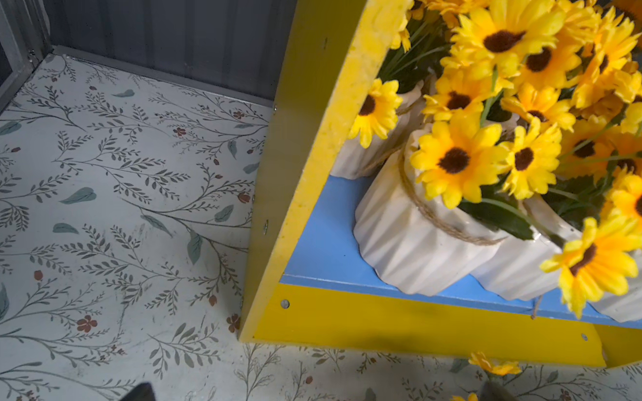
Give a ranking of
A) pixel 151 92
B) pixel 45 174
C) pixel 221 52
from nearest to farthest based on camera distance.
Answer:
pixel 45 174
pixel 151 92
pixel 221 52

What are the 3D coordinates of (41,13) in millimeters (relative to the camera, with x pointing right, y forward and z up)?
(-386, 453, 241)

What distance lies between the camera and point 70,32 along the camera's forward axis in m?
0.480

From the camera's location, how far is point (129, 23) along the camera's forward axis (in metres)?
0.472

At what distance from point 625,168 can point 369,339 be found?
0.861ft

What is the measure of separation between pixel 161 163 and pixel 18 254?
161 mm

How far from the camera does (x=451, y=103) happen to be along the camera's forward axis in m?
0.170

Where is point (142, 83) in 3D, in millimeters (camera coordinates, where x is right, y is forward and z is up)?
(-255, 469, 155)

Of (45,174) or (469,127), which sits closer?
(469,127)

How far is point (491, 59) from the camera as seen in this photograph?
0.128m

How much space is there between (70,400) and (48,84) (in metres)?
0.361

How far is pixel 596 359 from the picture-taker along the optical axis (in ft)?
1.429

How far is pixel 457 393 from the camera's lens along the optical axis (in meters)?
0.358

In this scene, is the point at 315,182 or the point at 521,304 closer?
the point at 315,182

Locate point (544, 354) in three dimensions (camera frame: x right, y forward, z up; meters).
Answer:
(0.283, 0.414, -0.183)

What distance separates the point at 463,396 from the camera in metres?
0.358

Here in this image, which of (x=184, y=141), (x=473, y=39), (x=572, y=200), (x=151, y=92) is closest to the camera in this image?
(x=473, y=39)

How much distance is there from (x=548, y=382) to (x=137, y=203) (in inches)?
20.91

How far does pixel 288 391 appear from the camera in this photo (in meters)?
0.304

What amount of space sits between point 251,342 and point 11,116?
36.5 cm

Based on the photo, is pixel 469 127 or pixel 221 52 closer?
pixel 469 127

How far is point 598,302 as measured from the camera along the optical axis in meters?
0.287

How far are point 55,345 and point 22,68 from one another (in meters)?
0.395
